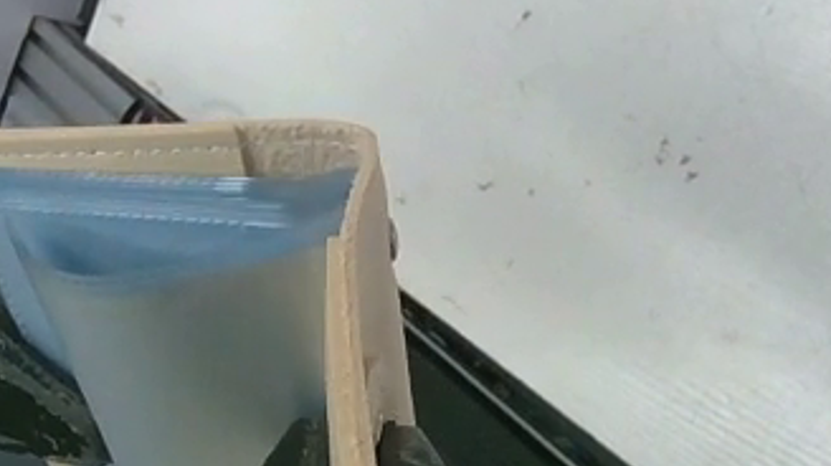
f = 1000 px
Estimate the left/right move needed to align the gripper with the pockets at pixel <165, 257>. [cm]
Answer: Left: 2.7 centimetres.
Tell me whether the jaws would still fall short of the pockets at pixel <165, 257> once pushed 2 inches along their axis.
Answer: Nope.
